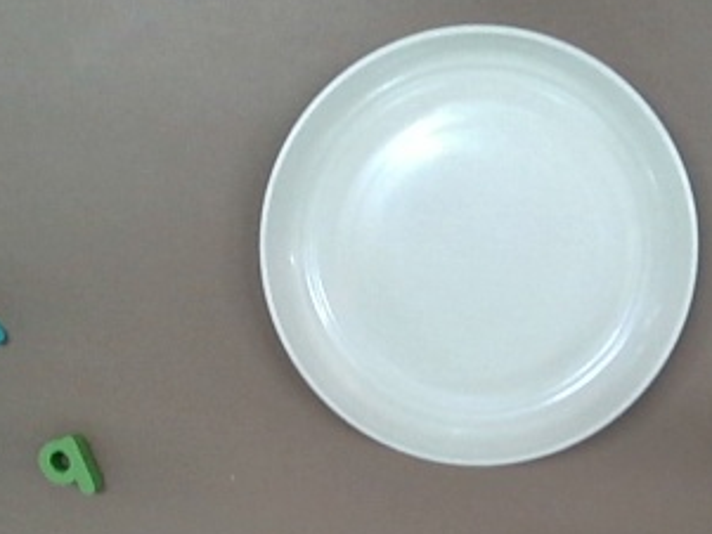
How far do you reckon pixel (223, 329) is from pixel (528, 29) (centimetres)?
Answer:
20.5 centimetres
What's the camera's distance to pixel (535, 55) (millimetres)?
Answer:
409 millimetres
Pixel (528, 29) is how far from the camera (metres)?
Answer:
0.427 metres
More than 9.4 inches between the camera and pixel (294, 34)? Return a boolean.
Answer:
true
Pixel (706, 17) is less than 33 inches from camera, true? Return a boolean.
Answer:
true
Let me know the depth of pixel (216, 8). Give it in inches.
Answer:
17.8 inches
